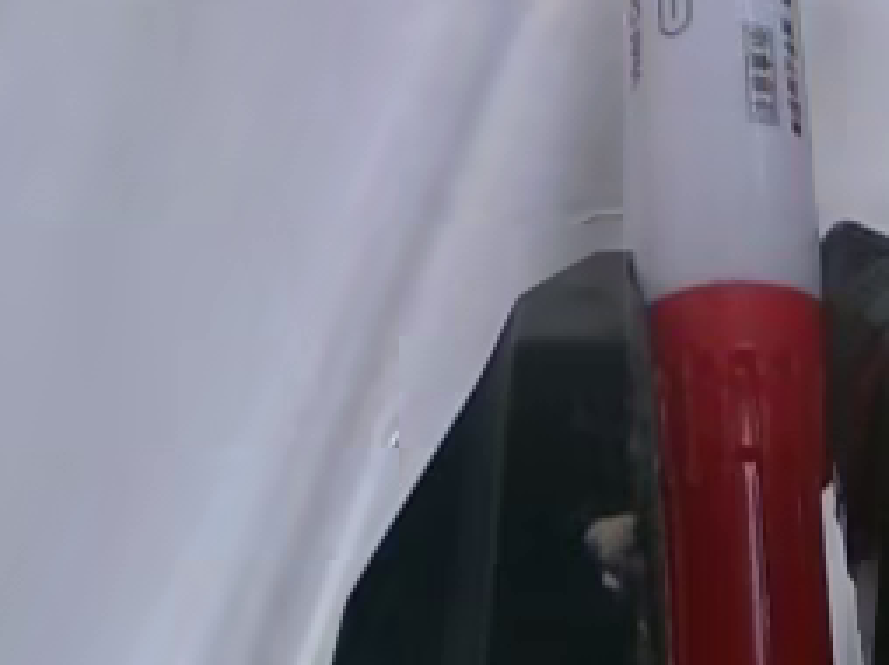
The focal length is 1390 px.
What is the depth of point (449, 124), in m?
0.238
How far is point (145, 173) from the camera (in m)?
0.185
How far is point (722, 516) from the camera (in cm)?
8.8
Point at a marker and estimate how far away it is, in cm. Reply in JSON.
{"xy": [719, 204], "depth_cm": 9.9}
